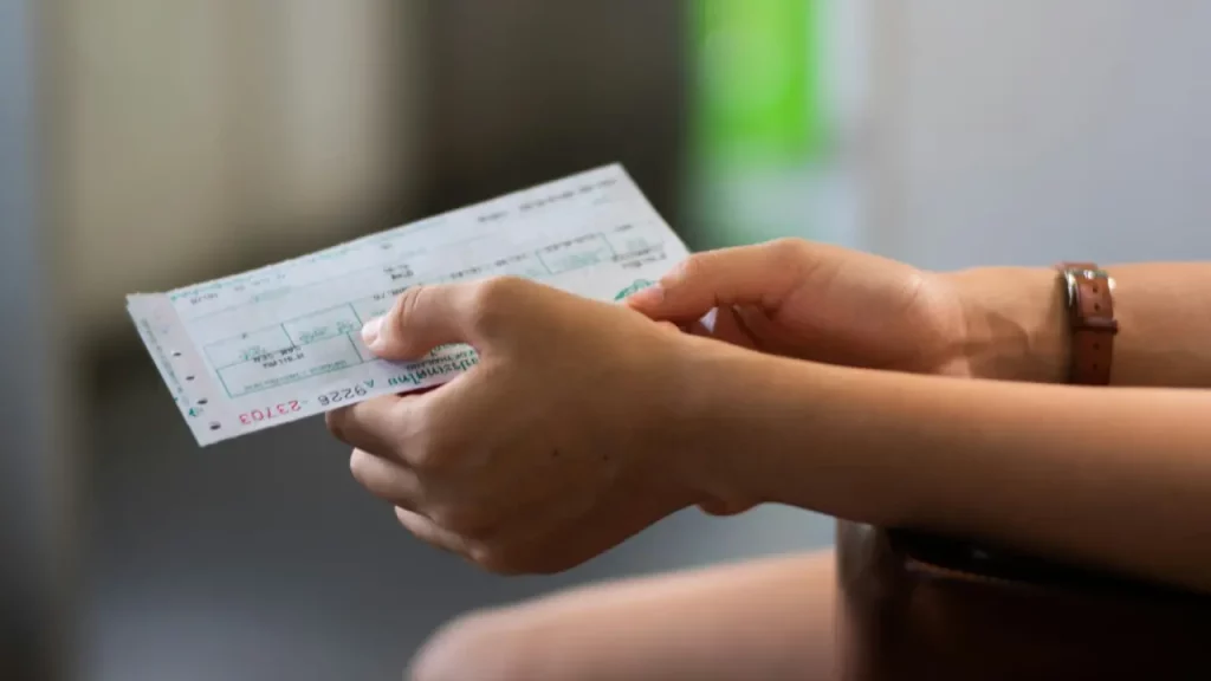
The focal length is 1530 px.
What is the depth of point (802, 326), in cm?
57.8
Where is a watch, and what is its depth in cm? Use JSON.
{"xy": [1089, 323], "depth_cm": 57.7}
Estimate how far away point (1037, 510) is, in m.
0.465
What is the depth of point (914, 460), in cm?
47.1
